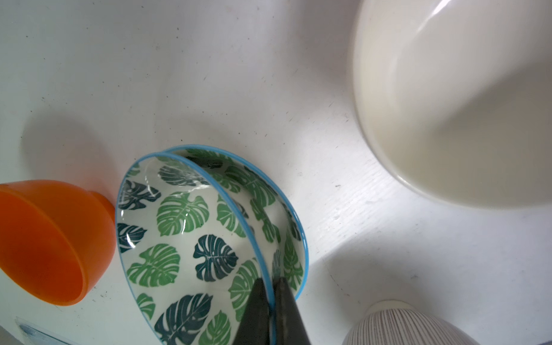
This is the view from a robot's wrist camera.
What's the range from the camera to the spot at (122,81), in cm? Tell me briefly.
Depth: 16.1 cm.
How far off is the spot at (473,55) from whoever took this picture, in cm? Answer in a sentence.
The camera is 10.8 cm from the spot at (473,55).
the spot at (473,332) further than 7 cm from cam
yep
